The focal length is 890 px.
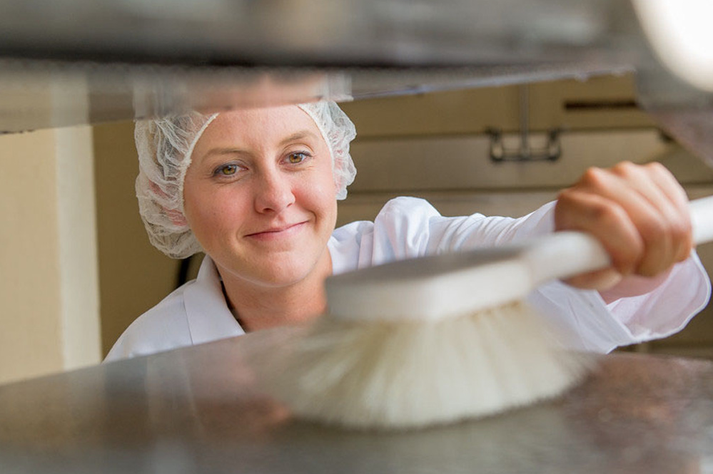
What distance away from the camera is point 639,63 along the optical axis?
248mm

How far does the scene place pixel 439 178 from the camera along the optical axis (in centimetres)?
210

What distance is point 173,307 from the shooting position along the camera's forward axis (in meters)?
1.03

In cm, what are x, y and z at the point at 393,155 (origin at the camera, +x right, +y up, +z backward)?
(9, 20, -213)

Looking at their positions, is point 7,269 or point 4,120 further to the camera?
point 7,269

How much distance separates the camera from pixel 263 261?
3.26 feet

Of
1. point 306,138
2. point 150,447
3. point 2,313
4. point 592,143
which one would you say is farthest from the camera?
point 592,143

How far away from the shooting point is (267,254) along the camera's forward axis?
3.27ft

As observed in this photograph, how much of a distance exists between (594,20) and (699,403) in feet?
0.46

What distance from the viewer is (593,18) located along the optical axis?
0.24 meters

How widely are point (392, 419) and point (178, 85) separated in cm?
13

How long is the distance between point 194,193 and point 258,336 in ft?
1.99

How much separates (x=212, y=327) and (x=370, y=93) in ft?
2.34

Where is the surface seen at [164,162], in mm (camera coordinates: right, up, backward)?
(-222, 86, -1032)

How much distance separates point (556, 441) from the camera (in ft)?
0.88

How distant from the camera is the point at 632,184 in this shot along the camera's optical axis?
1.35 ft

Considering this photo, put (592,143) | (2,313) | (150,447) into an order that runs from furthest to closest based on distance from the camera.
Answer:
(592,143) > (2,313) > (150,447)

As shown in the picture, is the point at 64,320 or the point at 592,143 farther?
the point at 592,143

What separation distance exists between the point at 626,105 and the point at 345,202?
0.72 m

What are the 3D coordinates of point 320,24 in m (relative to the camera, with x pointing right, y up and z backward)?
(-0.01, 0.05, -0.21)

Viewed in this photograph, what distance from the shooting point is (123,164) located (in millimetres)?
2168

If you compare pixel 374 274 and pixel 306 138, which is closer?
pixel 374 274

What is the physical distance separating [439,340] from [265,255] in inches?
26.4
